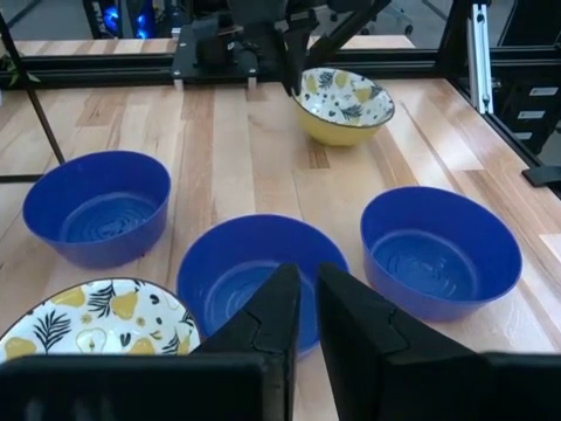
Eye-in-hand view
is the bowl at pixel (343, 105) behind the point at (81, 53) depth-wise
Reply YES or NO.
NO
is the point at (501, 273) behind the point at (514, 207) depth-wise
Reply YES or NO.
NO
is the point at (25, 164) behind the point at (416, 88) depth-wise
Reply YES or NO.
NO
How far is the point at (25, 164) located from the point at (46, 109)? (Unit: mm) Just the number.
132
Range to the point at (46, 109)? (Unit: mm) Just the number.
529
